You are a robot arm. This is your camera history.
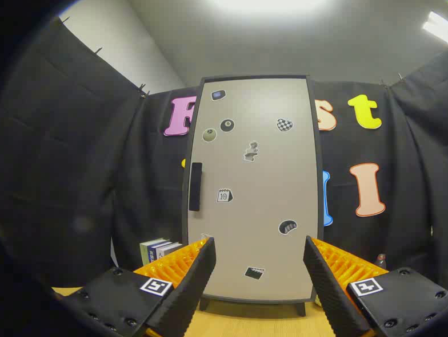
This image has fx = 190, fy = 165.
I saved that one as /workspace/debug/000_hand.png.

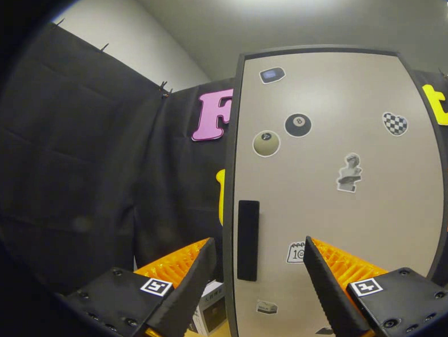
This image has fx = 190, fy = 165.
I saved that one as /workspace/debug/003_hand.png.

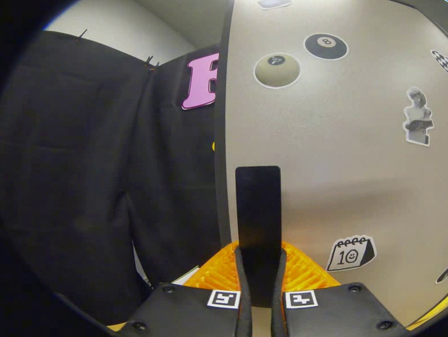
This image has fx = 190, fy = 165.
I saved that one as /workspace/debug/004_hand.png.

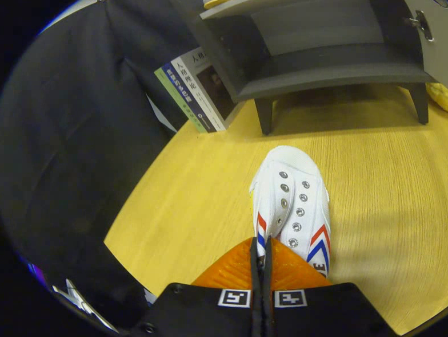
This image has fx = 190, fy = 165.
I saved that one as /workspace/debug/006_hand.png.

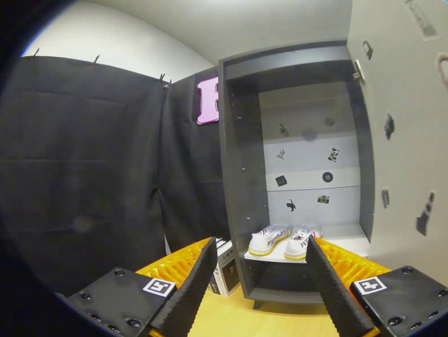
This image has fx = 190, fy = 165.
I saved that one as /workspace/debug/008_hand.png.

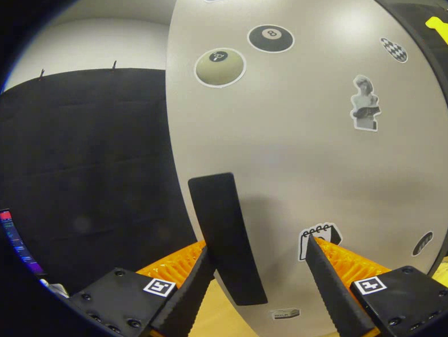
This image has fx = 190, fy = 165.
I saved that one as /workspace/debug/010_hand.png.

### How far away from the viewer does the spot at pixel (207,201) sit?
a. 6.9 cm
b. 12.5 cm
b

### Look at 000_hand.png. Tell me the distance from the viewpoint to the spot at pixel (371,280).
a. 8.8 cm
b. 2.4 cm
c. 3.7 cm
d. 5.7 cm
d

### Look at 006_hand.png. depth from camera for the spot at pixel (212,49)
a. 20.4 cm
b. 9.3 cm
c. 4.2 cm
a

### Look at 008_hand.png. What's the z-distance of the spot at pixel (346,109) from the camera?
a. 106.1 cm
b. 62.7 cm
b

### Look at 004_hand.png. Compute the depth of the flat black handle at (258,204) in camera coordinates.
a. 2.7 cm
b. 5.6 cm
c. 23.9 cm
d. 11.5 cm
d

